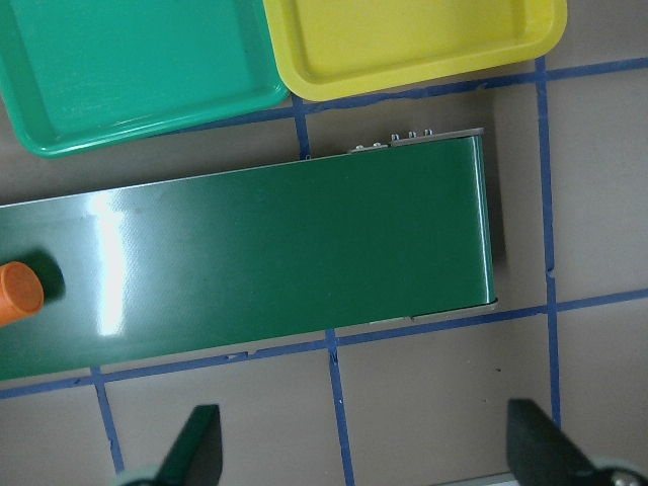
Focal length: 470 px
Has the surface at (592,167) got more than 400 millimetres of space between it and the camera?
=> yes
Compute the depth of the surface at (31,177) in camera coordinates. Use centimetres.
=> approx. 44.5 centimetres
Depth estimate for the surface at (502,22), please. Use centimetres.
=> approx. 43.6 centimetres
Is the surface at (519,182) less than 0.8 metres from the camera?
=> yes
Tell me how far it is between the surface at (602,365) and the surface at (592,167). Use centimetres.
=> approx. 21.9 centimetres
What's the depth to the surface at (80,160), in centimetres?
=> approx. 44.3 centimetres
